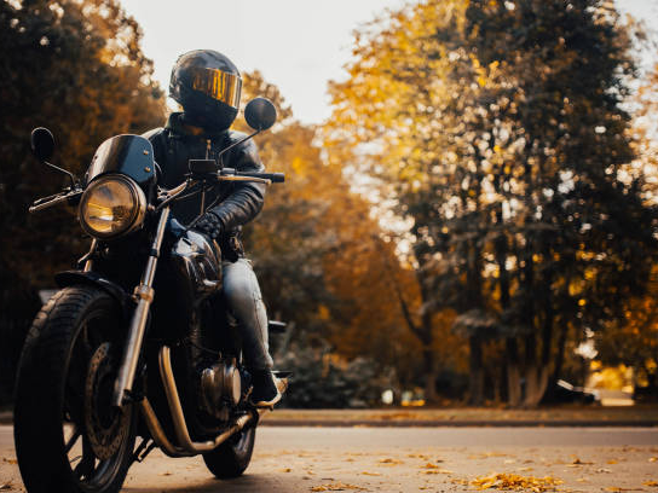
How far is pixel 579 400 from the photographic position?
32.1 metres

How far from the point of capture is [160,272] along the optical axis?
13.6ft

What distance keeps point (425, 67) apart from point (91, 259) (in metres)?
17.1

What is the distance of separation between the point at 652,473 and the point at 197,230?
163 inches

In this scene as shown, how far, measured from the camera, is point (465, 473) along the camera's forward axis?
21.5ft

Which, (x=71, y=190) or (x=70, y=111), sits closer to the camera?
(x=71, y=190)

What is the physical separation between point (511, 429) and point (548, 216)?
673 centimetres

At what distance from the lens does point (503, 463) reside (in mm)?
7371

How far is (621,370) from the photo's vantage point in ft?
113

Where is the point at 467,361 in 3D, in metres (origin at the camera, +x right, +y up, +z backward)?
(5.14, -4.29, -31.75)

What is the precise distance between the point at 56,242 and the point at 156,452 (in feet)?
37.8

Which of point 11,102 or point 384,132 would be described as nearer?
point 11,102

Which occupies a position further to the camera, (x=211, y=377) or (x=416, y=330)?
(x=416, y=330)

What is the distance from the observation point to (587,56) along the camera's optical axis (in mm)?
19607

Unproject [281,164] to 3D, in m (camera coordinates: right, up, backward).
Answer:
(-1.61, 2.75, -28.87)

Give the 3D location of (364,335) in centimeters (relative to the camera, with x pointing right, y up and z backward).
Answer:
(139, -345, -3321)

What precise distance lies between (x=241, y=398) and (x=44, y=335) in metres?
1.88

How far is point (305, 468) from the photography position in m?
6.93

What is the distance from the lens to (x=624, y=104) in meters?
20.0

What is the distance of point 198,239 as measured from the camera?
4.46 metres

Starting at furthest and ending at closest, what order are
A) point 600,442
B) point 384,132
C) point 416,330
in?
point 416,330 → point 384,132 → point 600,442

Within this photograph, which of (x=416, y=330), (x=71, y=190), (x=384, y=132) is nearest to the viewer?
(x=71, y=190)

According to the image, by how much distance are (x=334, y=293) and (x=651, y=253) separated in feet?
51.1
